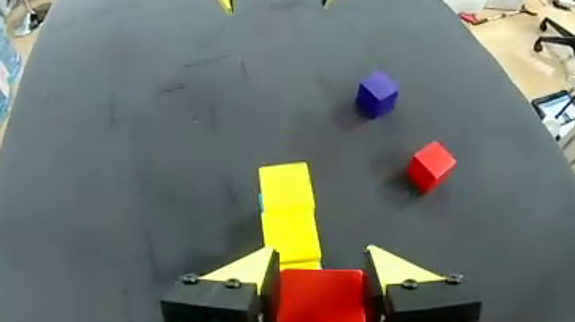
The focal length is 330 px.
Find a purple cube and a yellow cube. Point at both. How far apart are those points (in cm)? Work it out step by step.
Purple cube: at (377, 92), depth ≈ 33.1 cm
Yellow cube: at (285, 184), depth ≈ 20.0 cm
Gap across the image ≈ 10.4 cm
Depth gap = 33.1 - 20.0 = 13.1 cm
Total distance = √(gap across the image² + depth gap²) = √(10.4² + 13.1²) = 16.7 cm
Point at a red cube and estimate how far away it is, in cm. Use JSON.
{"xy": [429, 165], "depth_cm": 28.5}
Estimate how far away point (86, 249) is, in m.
0.24
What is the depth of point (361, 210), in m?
0.29
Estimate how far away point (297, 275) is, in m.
0.11
